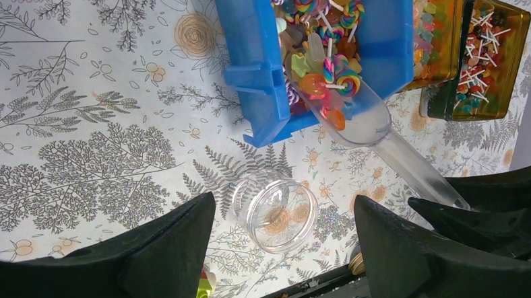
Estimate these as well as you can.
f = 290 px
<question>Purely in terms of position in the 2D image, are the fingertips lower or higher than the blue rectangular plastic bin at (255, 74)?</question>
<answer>lower</answer>
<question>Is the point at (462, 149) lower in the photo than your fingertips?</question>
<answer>no</answer>
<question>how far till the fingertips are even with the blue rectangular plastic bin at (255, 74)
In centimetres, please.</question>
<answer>11.7 centimetres</answer>
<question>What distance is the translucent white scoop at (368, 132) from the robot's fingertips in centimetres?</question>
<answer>14.9 centimetres</answer>
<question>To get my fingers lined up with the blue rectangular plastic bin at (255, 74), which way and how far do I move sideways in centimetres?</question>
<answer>left by 2.3 centimetres</answer>
